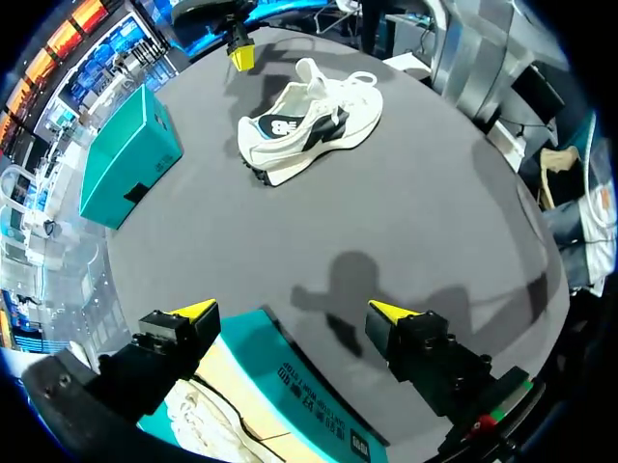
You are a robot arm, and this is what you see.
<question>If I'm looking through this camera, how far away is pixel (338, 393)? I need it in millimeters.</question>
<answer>240 millimeters</answer>
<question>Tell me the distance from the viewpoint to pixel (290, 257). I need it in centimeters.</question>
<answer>30.9 centimeters</answer>
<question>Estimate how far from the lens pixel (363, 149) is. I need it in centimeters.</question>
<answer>33.7 centimeters</answer>
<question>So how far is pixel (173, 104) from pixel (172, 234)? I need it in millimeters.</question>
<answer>513 millimeters</answer>
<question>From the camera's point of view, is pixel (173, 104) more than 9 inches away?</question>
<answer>yes</answer>
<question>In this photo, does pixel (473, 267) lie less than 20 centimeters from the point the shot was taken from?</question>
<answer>no</answer>
